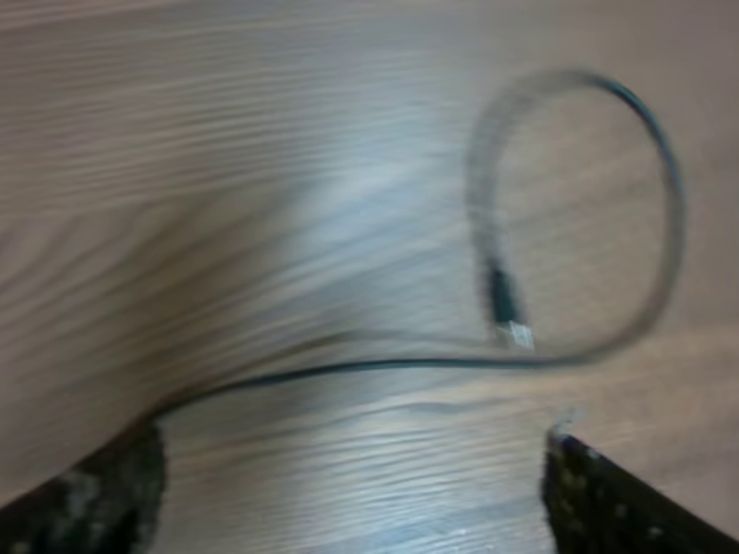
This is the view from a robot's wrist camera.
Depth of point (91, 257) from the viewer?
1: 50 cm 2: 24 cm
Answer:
2: 24 cm
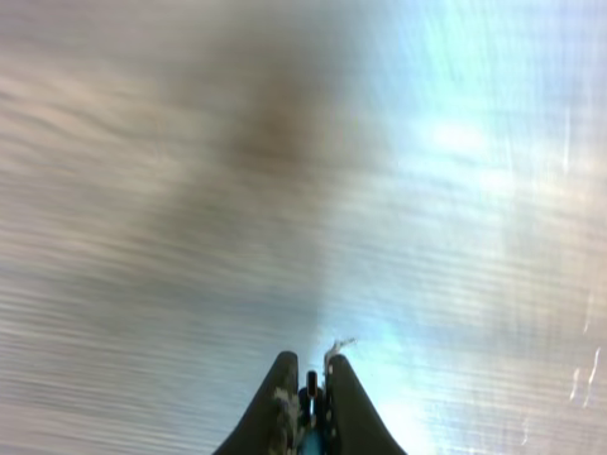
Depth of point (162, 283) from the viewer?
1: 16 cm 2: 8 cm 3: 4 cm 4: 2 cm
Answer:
1: 16 cm
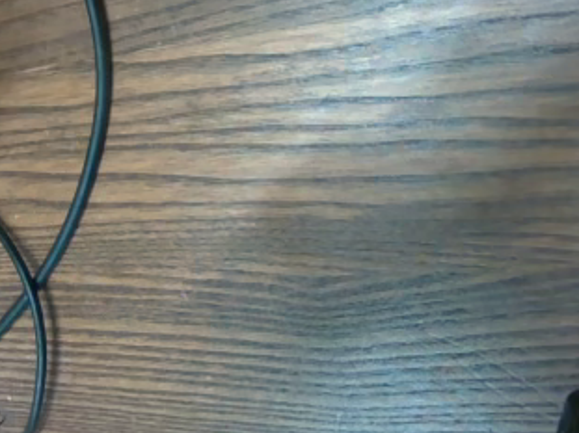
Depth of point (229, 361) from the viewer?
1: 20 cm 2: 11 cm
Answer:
1: 20 cm
